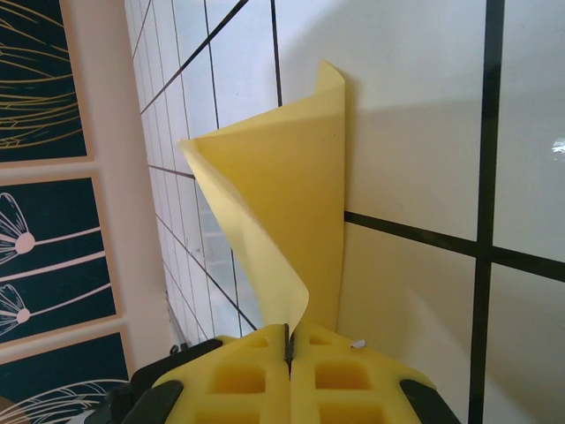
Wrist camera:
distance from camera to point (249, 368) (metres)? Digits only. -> 0.070
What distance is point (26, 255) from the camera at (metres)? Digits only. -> 0.673
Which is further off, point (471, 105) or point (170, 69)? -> point (170, 69)
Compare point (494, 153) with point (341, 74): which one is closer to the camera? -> point (494, 153)
